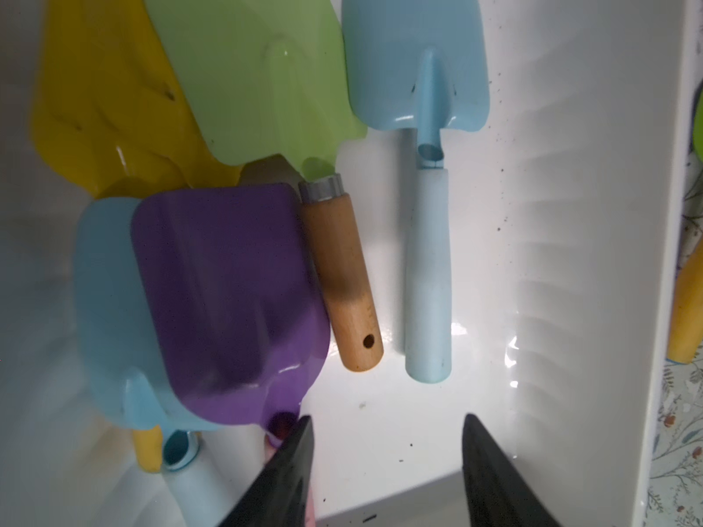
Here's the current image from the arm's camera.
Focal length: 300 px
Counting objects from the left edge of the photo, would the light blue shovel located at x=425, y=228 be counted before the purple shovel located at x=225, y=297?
No
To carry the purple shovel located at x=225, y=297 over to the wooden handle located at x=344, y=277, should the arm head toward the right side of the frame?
Yes
